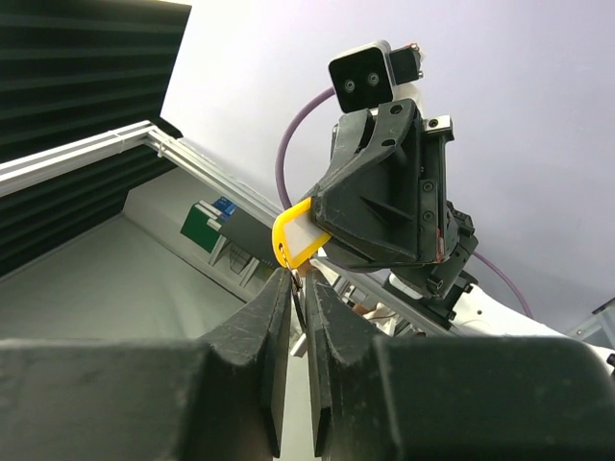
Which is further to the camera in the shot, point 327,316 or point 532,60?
point 532,60

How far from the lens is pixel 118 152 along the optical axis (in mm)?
685

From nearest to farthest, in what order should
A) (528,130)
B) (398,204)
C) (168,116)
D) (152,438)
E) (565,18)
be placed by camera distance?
(152,438) → (398,204) → (565,18) → (528,130) → (168,116)

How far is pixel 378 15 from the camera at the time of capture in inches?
22.37

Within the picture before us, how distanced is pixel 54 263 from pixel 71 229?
342 mm

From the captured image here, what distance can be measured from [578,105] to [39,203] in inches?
129.83

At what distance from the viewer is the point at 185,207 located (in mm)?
3743

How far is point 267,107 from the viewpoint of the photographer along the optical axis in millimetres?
685

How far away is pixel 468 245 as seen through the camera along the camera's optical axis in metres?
0.36

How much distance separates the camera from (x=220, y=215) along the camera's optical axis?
318.6 cm

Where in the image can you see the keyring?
(296, 241)

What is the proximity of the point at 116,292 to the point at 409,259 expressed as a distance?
3.42 m

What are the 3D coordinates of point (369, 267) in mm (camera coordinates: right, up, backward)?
(38, -23, -228)

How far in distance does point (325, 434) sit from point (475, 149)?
2.074 feet

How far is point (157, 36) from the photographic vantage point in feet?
8.91

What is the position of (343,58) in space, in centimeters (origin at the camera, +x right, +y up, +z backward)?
(2.7, 12.0, -26.4)

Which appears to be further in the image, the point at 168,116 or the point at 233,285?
the point at 233,285

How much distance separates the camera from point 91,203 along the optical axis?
3.36 metres
